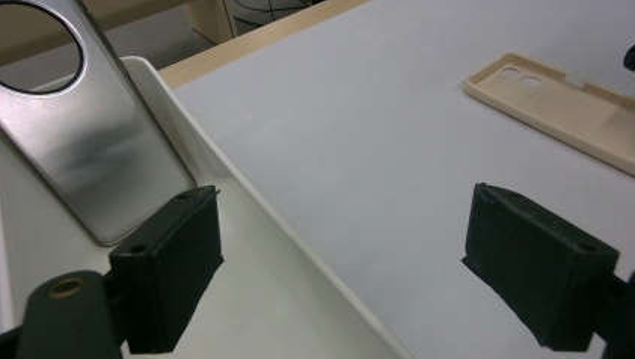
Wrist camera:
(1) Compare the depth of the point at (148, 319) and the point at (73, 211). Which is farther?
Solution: the point at (73, 211)
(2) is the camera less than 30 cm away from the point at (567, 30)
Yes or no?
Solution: no
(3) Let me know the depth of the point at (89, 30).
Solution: Looks like 20.7 cm.
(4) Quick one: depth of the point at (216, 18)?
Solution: That's 167.0 cm.
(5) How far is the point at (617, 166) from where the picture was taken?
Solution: I'd estimate 24.5 cm.
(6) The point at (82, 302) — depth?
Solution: Depth: 5.7 cm.
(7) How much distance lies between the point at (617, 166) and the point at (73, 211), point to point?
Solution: Somewhere around 39.0 cm.
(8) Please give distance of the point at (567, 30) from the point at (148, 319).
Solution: approx 49.9 cm
